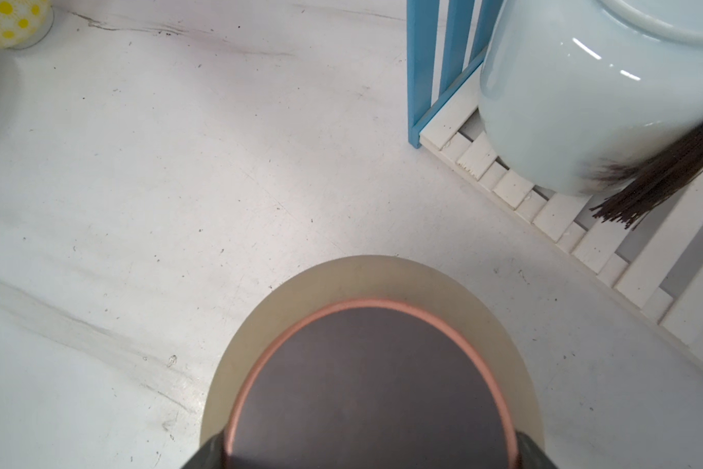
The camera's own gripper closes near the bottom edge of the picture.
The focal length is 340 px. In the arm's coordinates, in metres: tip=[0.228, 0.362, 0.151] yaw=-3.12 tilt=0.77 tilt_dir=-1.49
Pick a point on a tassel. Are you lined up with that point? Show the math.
Tassel: at (659, 175)
Where the gripper would land, going straight down: (372, 453)
Error right in the picture ≈ 0.135 m
Error up in the picture ≈ 0.105 m
Picture right, in the arm's axes = (cos(yaw), sin(yaw)) = (cos(-3.12), sin(-3.12)) = (-1.000, -0.022)
Picture up, in the arm's axes = (-sin(yaw), cos(yaw)) = (0.022, -1.000)
Move = error right * picture right + error up * picture up = 0.135 * (-1.000, -0.022) + 0.105 * (0.022, -1.000) = (-0.133, -0.108) m
New position = tip + move = (0.228, 0.362) + (-0.133, -0.108) = (0.095, 0.254) m
Distance to move = sqrt((-0.133)^2 + (-0.108)^2) = 0.171 m
Lined up (within 0.02 m)? 0.171 >= 0.02, so no
